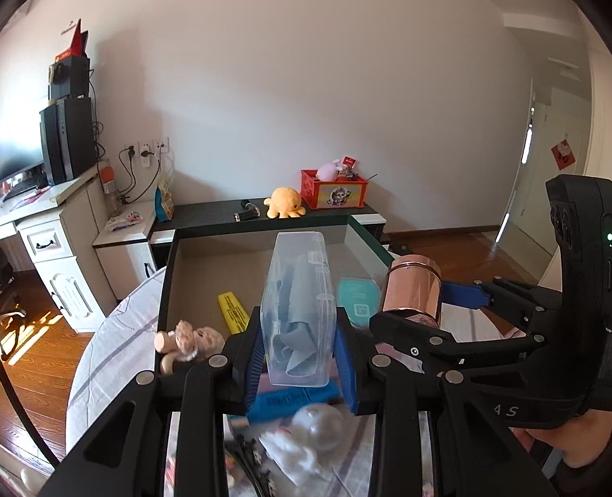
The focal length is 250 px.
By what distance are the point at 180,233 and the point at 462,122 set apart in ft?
7.070

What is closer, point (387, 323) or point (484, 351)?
point (484, 351)

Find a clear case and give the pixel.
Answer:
(299,307)

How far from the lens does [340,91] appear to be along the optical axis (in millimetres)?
1185

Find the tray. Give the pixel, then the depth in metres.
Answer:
(170, 275), 0.255 metres

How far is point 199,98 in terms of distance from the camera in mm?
977

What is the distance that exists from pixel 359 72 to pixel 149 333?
5.031 ft

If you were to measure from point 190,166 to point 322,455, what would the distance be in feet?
4.318

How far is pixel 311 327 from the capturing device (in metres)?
0.102

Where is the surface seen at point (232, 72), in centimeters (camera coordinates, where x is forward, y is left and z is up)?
(96.0, 35.5, 87.7)

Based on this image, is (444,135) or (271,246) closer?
(271,246)

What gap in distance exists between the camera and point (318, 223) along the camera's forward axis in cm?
39.6

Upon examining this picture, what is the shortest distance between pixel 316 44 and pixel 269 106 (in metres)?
0.453

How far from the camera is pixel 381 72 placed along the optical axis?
1.177 metres

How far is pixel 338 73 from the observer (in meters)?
1.124

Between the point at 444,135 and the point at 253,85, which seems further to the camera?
the point at 444,135

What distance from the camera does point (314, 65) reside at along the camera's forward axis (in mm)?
1062

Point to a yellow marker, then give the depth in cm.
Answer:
[233,312], 26.3 cm

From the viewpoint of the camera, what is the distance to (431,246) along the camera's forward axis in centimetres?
195.2

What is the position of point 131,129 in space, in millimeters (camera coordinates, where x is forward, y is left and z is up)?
(914, 881, 609)
